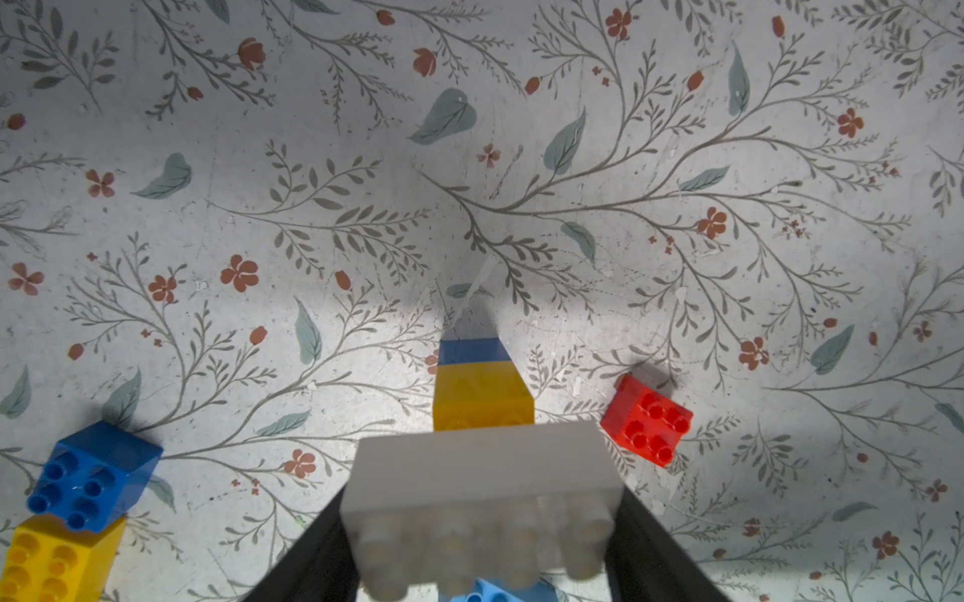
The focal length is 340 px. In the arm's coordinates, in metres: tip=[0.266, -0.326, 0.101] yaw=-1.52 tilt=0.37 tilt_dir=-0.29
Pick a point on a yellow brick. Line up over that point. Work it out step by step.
Yellow brick: pixel (483, 401)
Where the gripper would land: (481, 491)
Error right in the picture: about 0.004 m
Error up in the picture: about 0.016 m
Picture right, in the arm's axes = (cos(yaw), sin(yaw)) = (cos(-1.52), sin(-1.52)) = (0.051, -0.999)
Picture up, in the arm's axes = (-sin(yaw), cos(yaw)) = (0.999, 0.051)
Move = error right * picture right + error up * picture up = 0.004 * (0.051, -0.999) + 0.016 * (0.999, 0.051) = (0.016, -0.003) m
Target = tip + move = (0.266, -0.326) + (0.016, -0.003) = (0.282, -0.329) m
Length of the move = sqrt(0.016^2 + (-0.003)^2) = 0.016 m
Lined up before moving (within 0.02 m)? 0.016 < 0.02, so yes
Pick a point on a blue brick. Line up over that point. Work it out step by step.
Blue brick: pixel (472, 349)
Where the gripper would land: (481, 491)
Error right in the picture: about 0.005 m, ignoring height (the point only appears left of the landing spot because of the viewpoint)
Error up in the picture: about 0.021 m
Picture right, in the arm's axes = (cos(yaw), sin(yaw)) = (cos(-1.52), sin(-1.52)) = (0.051, -0.999)
Picture up, in the arm's axes = (-sin(yaw), cos(yaw)) = (0.999, 0.051)
Move = error right * picture right + error up * picture up = 0.005 * (0.051, -0.999) + 0.021 * (0.999, 0.051) = (0.021, -0.004) m
Target = tip + move = (0.266, -0.326) + (0.021, -0.004) = (0.287, -0.330) m
Length of the move = sqrt(0.021^2 + (-0.004)^2) = 0.021 m
Lined up before moving (within 0.02 m)? 0.021 >= 0.02, so no
